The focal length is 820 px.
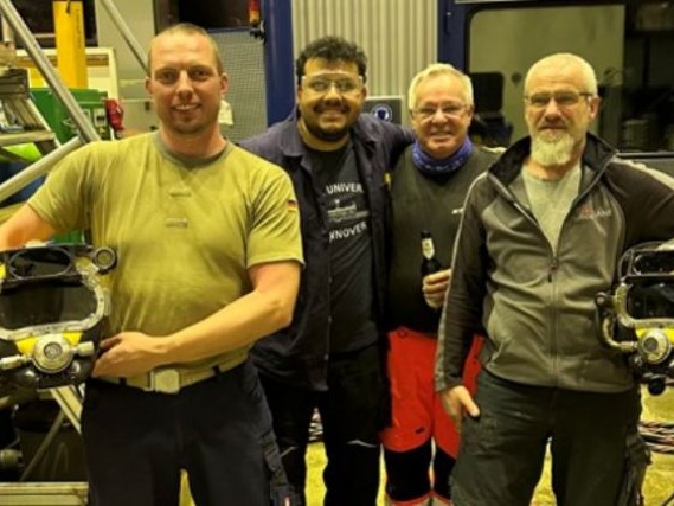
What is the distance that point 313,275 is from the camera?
2347mm

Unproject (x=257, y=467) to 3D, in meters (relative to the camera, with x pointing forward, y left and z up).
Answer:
(1.95, 0.19, -0.51)

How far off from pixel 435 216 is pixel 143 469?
1.09 m

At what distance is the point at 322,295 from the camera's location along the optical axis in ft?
7.73

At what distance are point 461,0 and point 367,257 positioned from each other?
1.86 meters

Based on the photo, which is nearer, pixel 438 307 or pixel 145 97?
pixel 438 307

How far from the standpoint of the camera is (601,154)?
208cm

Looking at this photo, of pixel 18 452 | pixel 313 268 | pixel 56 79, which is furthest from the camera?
pixel 18 452

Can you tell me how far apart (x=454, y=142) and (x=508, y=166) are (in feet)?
0.97

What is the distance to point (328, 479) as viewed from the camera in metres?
2.60

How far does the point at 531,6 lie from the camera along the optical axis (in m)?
3.92

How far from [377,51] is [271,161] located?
5.00 feet

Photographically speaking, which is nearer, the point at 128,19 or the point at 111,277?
the point at 111,277

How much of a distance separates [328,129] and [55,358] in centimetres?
107

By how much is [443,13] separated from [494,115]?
0.61 meters

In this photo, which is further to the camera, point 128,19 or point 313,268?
point 128,19

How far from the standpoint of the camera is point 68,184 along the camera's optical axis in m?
1.87

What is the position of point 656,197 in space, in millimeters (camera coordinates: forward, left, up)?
(2017, -790, 138)

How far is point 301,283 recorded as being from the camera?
236 centimetres

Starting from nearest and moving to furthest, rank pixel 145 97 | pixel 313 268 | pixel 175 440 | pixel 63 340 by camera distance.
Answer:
pixel 63 340 → pixel 175 440 → pixel 313 268 → pixel 145 97

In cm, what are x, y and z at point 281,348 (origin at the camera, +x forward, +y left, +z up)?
(237, 16, -28)

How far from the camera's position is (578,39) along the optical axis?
403cm

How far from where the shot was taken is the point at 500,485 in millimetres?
2090
